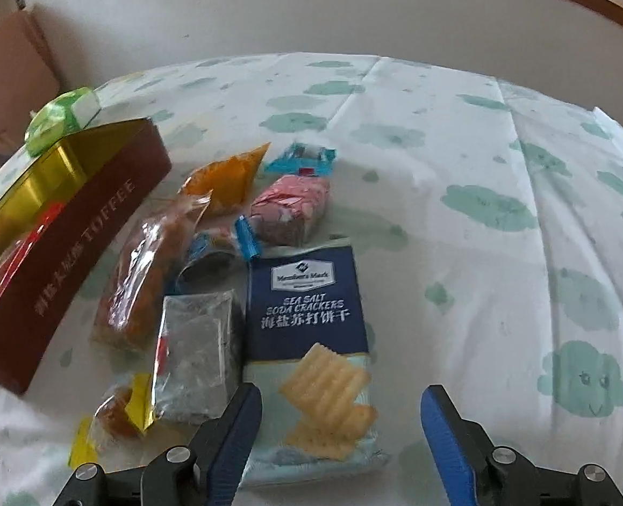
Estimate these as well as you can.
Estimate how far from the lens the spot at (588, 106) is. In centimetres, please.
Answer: around 74.2 centimetres
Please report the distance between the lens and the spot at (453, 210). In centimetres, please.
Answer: around 20.4 centimetres
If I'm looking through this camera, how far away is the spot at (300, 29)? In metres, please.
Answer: around 1.021 metres
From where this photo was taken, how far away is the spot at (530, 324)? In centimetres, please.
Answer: around 14.4 centimetres
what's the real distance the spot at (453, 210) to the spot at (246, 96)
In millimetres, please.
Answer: around 290 millimetres
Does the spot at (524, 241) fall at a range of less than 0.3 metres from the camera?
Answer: yes
